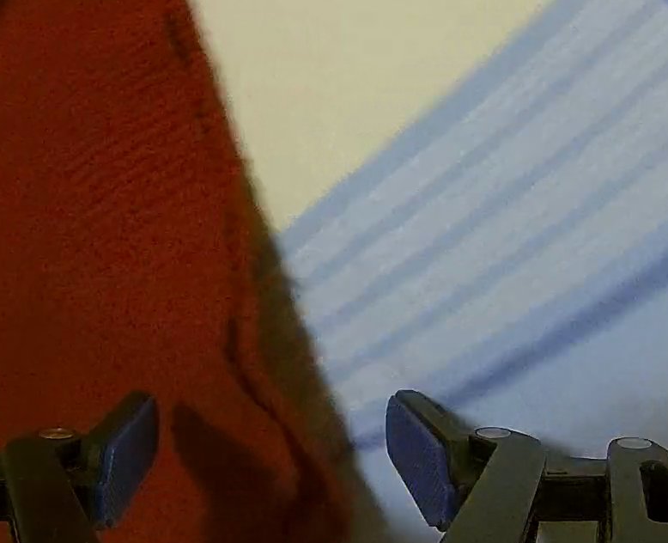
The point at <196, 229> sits 21.4 cm from the camera.
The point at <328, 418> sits 18.1 cm from the camera.
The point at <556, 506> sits 8.7 cm from the camera.
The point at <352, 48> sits 18.5 cm from the camera.
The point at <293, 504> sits 17.2 cm from the camera.
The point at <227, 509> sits 18.7 cm from the camera.
